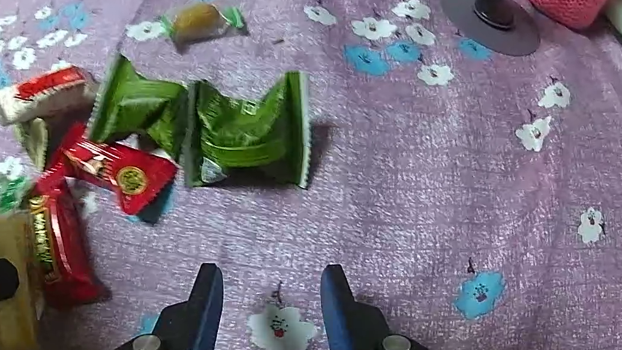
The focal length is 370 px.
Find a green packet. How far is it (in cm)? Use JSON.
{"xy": [267, 134], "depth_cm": 14.9}
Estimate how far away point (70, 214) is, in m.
0.163
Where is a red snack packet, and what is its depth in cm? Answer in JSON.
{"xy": [137, 175], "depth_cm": 16.8}
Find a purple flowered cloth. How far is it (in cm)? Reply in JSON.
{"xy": [530, 209], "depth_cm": 14.3}
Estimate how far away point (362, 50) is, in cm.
20.3
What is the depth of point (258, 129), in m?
0.150
